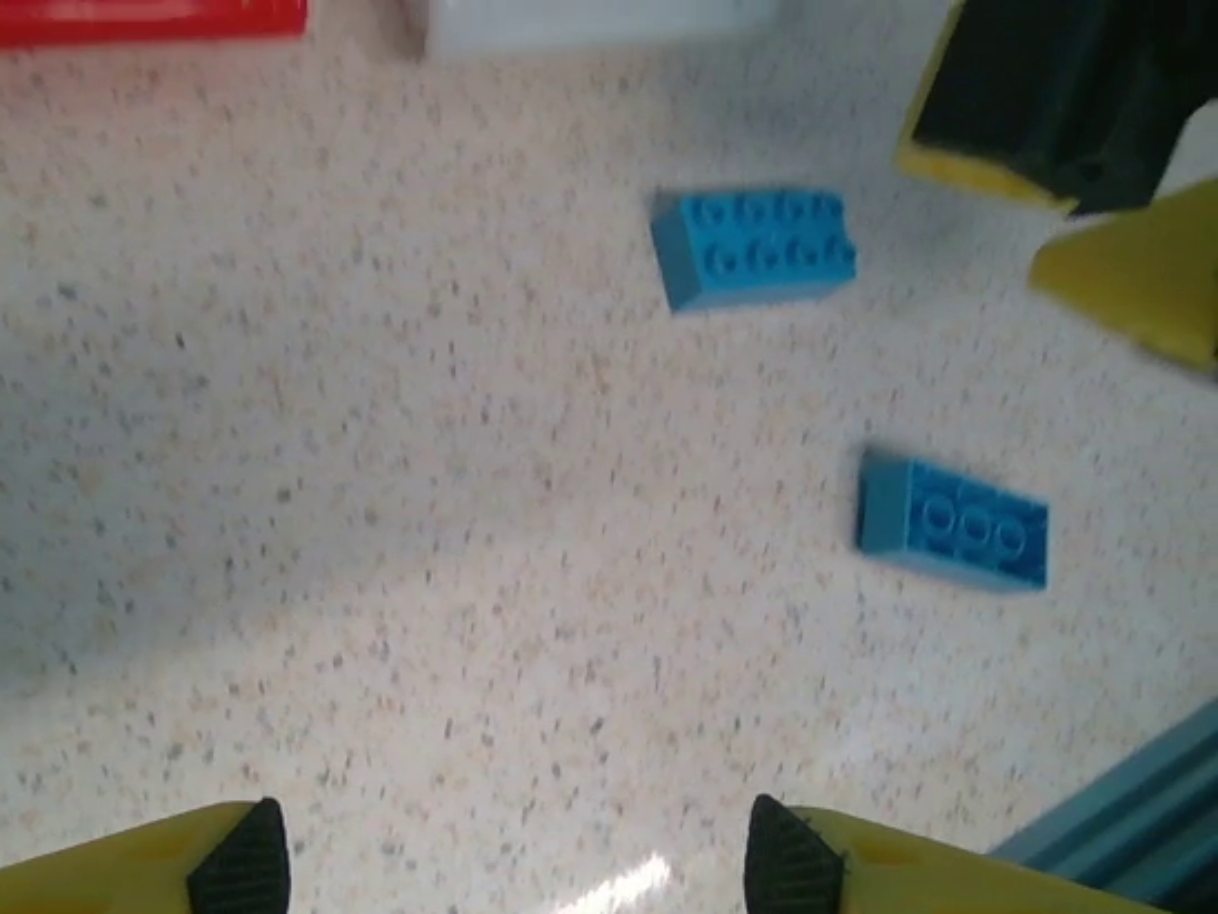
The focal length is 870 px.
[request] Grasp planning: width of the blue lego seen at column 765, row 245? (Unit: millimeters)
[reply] Approximately 34 millimeters.
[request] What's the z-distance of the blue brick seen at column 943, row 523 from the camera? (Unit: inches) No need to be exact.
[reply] Approximately 11 inches.
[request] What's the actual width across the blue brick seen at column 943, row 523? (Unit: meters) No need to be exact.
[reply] Approximately 0.03 meters.
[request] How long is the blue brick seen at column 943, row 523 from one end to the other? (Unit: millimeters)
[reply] Approximately 67 millimeters.
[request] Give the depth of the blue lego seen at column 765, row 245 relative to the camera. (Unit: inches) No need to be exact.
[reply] Approximately 11 inches.
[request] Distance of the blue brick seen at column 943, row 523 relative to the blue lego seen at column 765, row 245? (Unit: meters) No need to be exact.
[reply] Approximately 0.11 meters.
